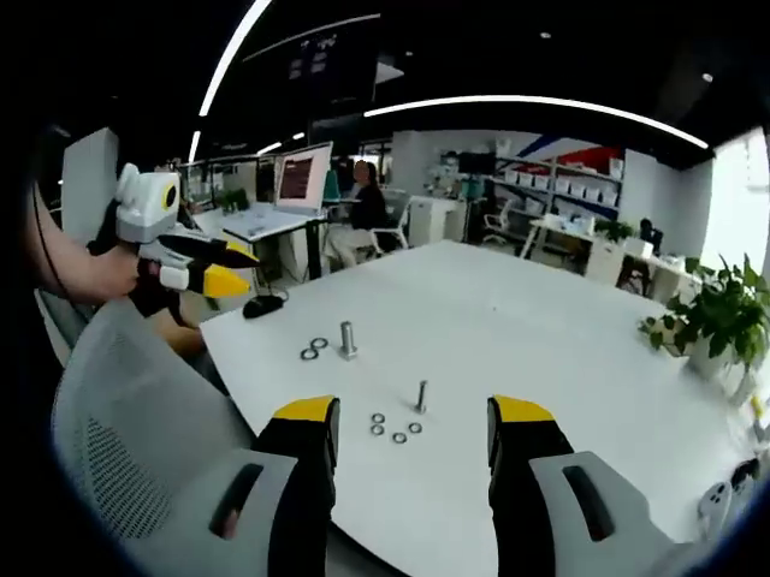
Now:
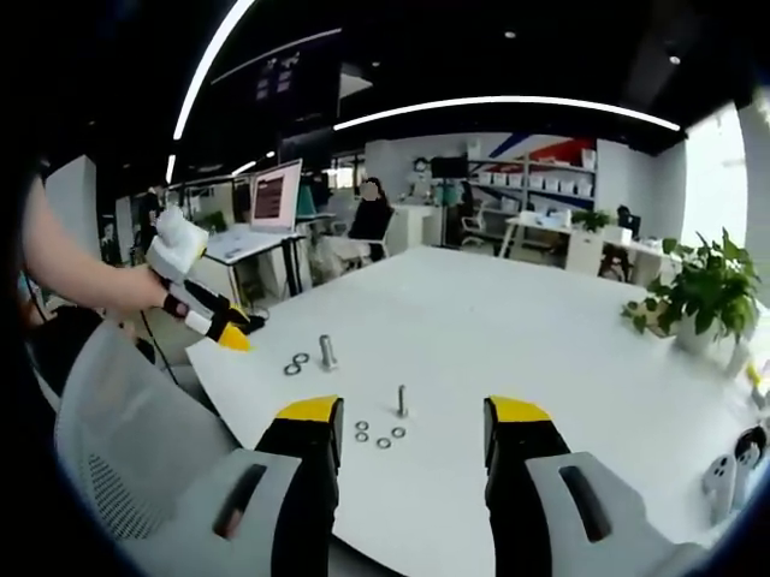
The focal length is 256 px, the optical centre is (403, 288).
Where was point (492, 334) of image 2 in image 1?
[513, 336]
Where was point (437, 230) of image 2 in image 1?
[460, 225]
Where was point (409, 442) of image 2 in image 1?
[425, 439]
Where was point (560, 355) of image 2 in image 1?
[577, 363]
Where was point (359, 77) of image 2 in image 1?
[391, 65]
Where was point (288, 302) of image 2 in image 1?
[307, 285]
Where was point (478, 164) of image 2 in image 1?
[505, 162]
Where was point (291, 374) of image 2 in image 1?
[308, 359]
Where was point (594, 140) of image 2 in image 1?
[623, 149]
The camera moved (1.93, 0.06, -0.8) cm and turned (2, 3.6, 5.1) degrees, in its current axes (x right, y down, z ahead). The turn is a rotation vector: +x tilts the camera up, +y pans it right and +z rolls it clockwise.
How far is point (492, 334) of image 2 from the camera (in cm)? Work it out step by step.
Match in image 1: (513, 336)
Lens distortion: too large to triangulate
Depth by eye ≈ 53.0 cm
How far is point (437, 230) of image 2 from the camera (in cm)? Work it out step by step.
Match in image 1: (460, 225)
Lens distortion: small
Corrected for the turn = (460, 225) rotated by (-2, -3.6, -5.1) degrees = (438, 231)
Parallax in x = 438 − 437 = 1 px, too small to triangulate
Depth by eye ≈ 410.2 cm
